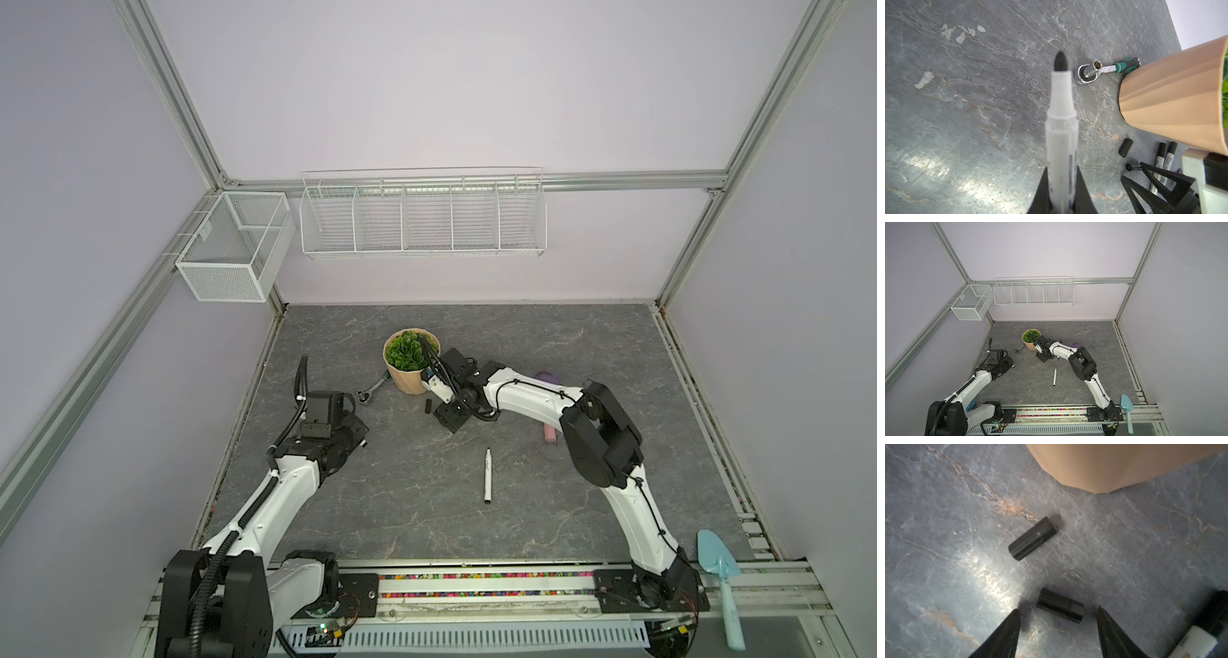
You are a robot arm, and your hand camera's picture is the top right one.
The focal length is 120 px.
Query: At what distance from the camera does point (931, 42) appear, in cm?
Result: Around 11.0 centimeters.
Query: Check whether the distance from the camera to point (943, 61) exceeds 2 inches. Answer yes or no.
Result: yes
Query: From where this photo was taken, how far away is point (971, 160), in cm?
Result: It's 12.6 centimeters away.
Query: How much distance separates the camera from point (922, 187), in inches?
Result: Close to 4.3 inches.
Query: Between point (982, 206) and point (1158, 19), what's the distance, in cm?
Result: Looks like 47.9 centimeters.
